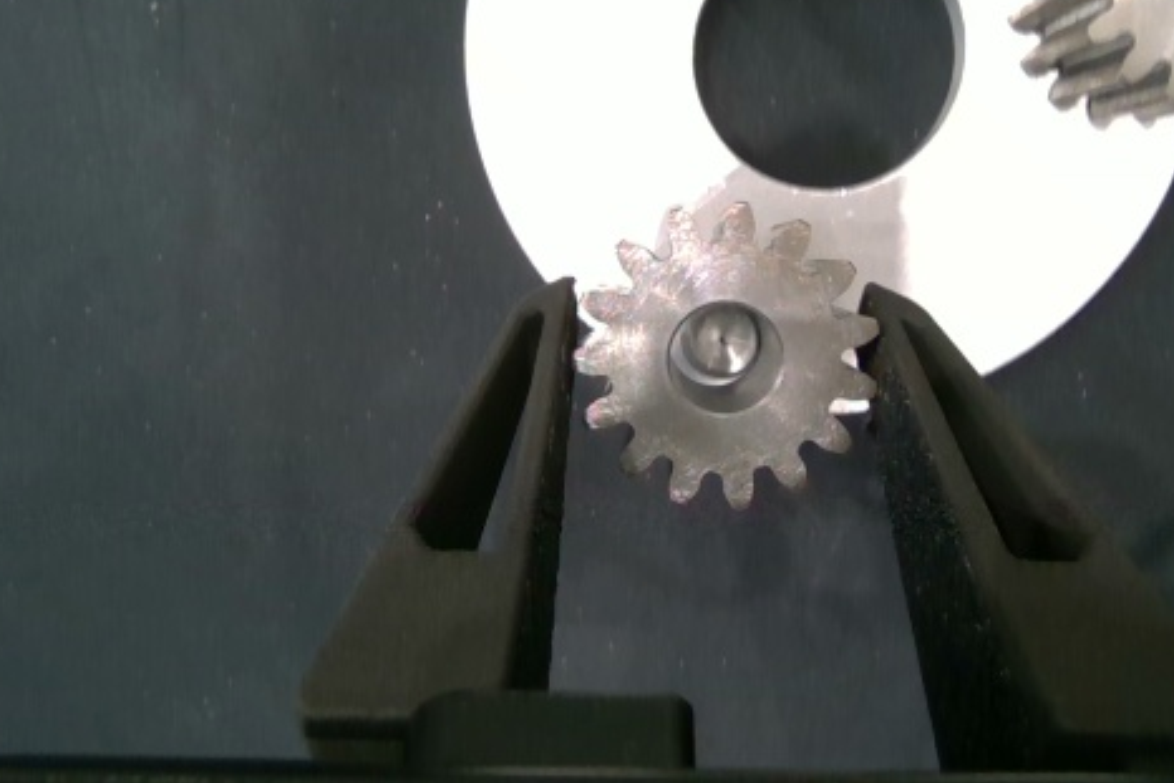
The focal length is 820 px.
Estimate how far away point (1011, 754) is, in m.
0.07
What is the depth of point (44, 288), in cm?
17.3
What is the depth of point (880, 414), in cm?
11.3
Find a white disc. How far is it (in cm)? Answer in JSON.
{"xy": [996, 225], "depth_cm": 15.5}
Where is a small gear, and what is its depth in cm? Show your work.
Pixel: (716, 348)
Edges: (720, 473), (731, 207)
Apparent size = √((731 − 720)² + (473 − 207)²) = 266 px
Real size ≈ 3.6 cm
Depth = focal length × real size ÷ apparent size = 820 × 3.6 ÷ 266 = 11.1 cm
